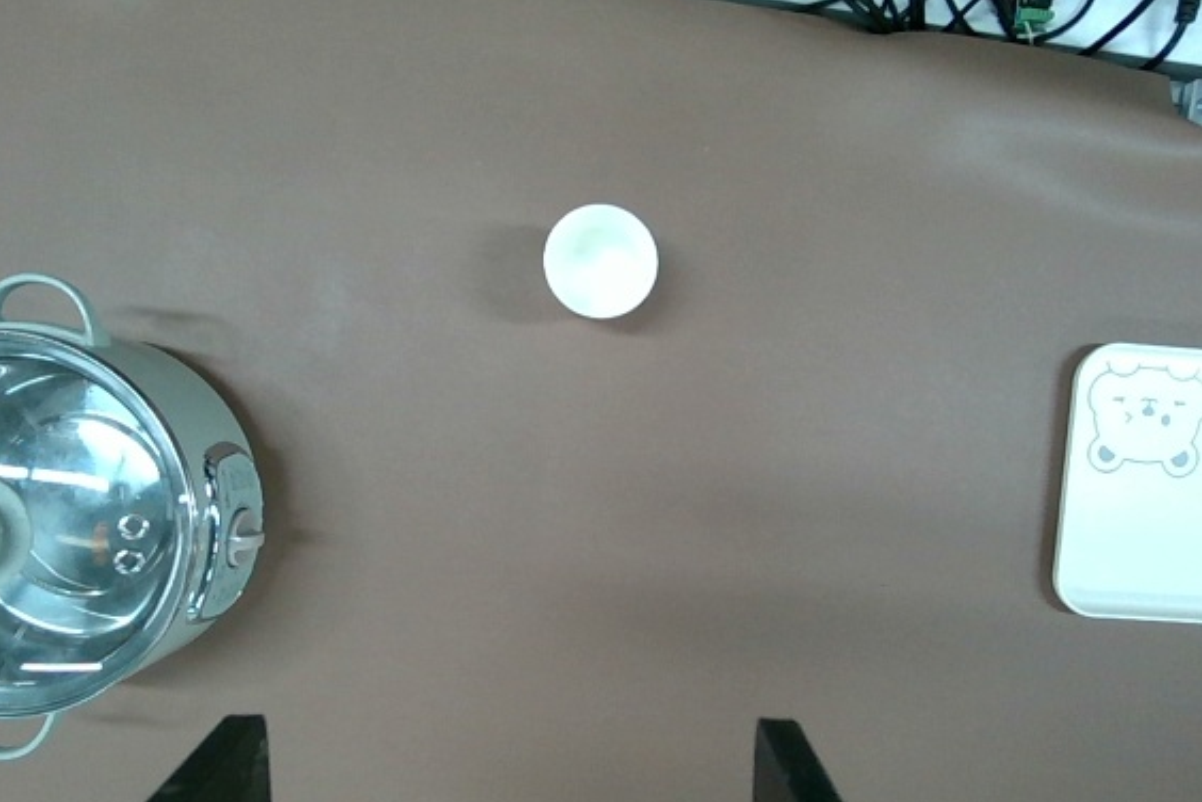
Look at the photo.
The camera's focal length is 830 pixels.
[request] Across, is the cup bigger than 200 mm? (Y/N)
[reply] N
